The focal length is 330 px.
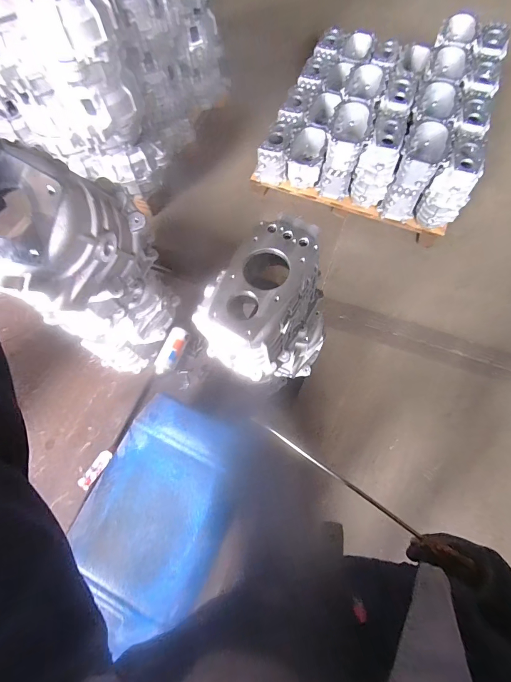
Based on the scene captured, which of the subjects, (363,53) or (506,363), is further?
(363,53)

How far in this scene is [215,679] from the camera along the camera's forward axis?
158mm

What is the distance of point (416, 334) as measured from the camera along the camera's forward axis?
1529mm

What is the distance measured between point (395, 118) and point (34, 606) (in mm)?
1749

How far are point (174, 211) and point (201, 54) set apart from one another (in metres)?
0.750

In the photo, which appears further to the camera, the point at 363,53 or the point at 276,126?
the point at 363,53

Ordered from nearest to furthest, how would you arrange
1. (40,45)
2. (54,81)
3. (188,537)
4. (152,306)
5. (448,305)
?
(188,537), (152,306), (40,45), (54,81), (448,305)

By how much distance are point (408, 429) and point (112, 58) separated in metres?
1.919

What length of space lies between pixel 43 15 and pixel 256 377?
1.206 metres

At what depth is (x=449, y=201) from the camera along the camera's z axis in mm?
1378

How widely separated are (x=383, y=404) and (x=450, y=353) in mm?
388

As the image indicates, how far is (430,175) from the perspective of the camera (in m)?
1.326

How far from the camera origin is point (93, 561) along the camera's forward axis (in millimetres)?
610

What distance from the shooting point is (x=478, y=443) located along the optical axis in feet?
5.041

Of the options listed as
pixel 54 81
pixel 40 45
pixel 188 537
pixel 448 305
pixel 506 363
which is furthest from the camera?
pixel 448 305

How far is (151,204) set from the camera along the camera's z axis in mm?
1640

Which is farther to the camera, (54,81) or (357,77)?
(357,77)

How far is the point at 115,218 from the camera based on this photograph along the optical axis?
413 millimetres

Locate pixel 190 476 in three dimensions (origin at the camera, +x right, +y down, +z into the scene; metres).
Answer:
(-0.131, 0.273, 0.658)

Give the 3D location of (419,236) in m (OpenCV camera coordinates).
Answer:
(0.795, -0.507, 1.583)

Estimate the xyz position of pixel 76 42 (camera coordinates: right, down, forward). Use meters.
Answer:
(-0.547, -0.912, 0.998)

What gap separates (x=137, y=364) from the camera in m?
0.961

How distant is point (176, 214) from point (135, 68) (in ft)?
1.890
